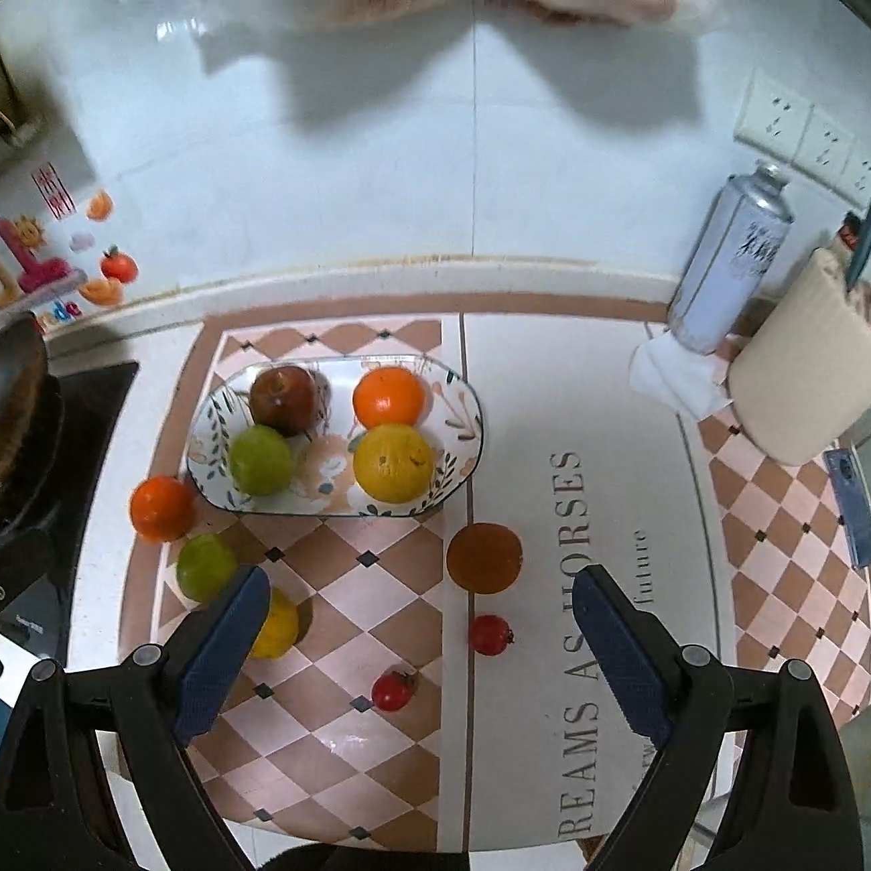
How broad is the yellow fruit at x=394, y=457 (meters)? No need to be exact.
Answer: about 0.06 metres
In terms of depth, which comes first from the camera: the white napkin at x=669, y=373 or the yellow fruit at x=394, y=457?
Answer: the yellow fruit
